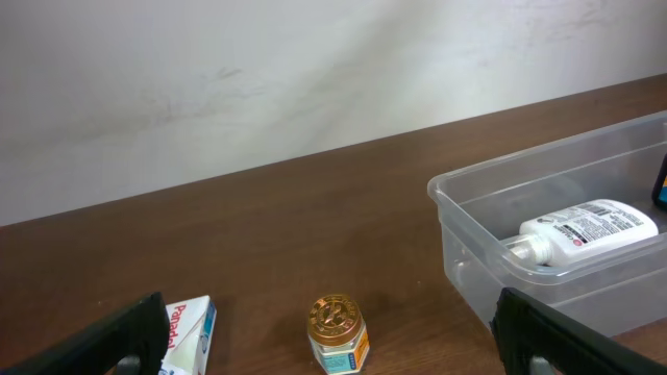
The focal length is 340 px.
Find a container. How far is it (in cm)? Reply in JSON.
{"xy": [337, 324], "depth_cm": 23.6}
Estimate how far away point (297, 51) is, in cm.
55.4
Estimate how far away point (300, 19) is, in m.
0.534
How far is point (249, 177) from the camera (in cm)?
59.2
